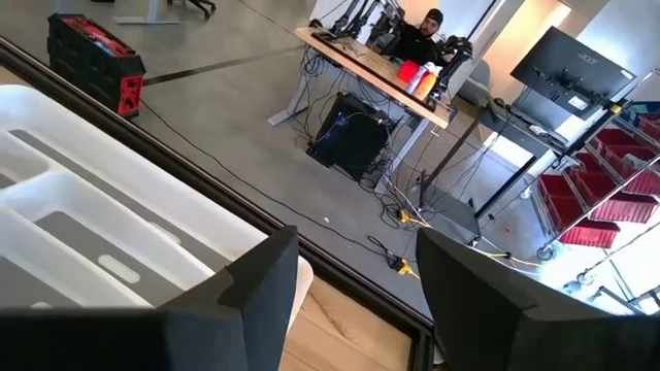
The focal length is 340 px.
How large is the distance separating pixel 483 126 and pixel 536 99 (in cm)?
38.6

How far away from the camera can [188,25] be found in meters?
3.317

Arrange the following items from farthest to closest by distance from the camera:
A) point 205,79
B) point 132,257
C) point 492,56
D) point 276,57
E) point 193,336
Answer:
1. point 492,56
2. point 276,57
3. point 205,79
4. point 132,257
5. point 193,336

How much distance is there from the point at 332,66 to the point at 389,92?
575 millimetres

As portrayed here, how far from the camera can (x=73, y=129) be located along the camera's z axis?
1.229 ft

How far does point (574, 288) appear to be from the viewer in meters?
2.883

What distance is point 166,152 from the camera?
0.445 meters

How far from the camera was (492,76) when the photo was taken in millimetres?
4739

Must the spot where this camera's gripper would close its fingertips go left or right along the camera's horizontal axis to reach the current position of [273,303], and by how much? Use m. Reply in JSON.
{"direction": "left", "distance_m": 0.022}

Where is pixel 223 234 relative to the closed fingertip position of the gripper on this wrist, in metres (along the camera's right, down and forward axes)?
(-0.128, 0.038, 0.270)

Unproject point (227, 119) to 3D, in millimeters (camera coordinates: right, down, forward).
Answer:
(-726, -473, 2436)

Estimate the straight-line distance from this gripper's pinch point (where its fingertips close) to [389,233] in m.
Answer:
2.266

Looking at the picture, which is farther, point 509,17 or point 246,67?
point 509,17

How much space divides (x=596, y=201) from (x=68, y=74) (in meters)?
3.781

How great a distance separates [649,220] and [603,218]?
11.91 inches

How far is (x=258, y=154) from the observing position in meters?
2.304

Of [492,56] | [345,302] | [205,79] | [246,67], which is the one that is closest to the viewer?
[345,302]

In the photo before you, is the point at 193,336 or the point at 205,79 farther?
the point at 205,79

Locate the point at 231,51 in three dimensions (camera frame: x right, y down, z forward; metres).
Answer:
(-0.957, -1.328, 3.341)

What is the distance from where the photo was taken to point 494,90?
479.6 cm

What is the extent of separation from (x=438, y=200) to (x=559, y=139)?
3.074 ft

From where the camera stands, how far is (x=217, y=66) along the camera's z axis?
2969 mm

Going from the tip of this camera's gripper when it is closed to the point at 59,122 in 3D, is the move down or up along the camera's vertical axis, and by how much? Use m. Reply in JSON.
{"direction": "up", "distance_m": 0.089}

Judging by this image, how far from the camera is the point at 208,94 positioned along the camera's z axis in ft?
8.416

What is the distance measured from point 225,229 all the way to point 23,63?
1.191 feet

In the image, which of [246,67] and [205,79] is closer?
[205,79]

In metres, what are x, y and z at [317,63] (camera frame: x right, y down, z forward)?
(-0.081, -0.942, 2.619)
